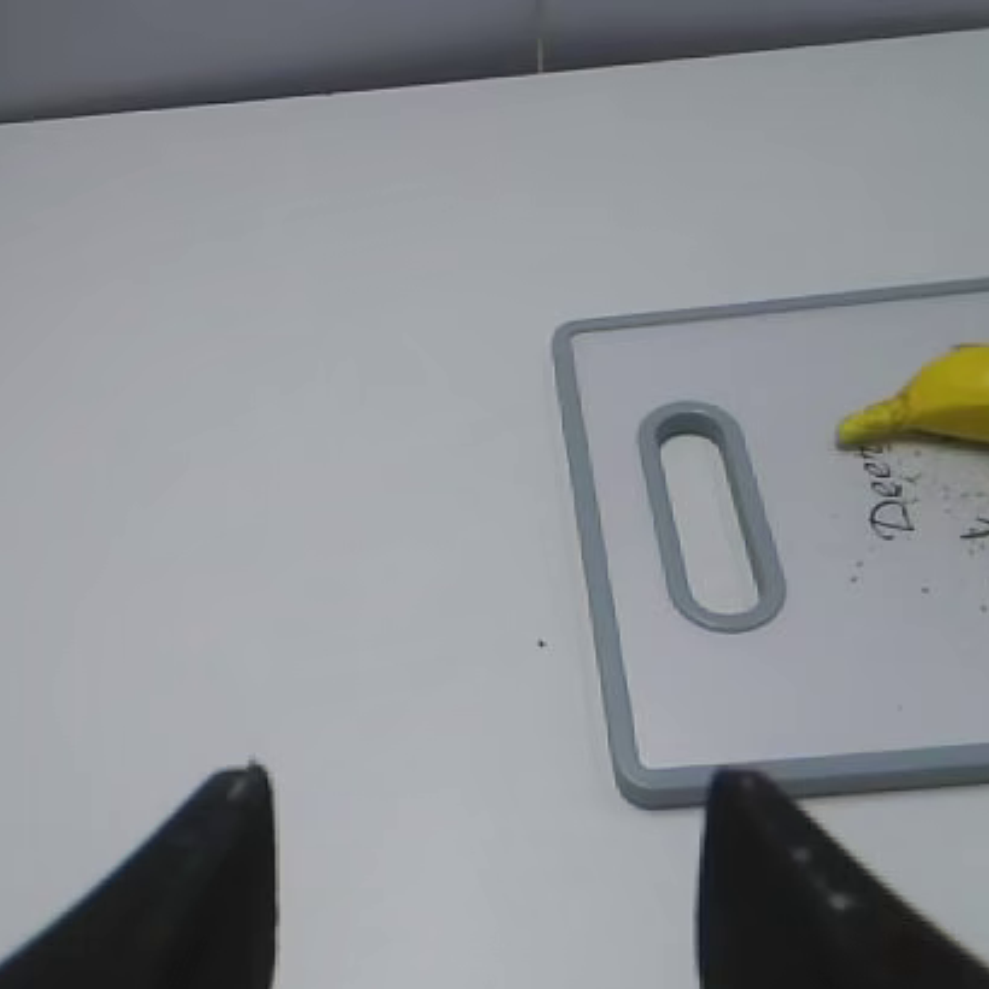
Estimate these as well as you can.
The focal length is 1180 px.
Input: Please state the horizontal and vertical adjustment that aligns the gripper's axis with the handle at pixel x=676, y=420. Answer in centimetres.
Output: Right by 8.0 cm; down by 4.6 cm.
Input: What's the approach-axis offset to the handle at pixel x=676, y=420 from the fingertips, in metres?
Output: Roughly 0.358 m.
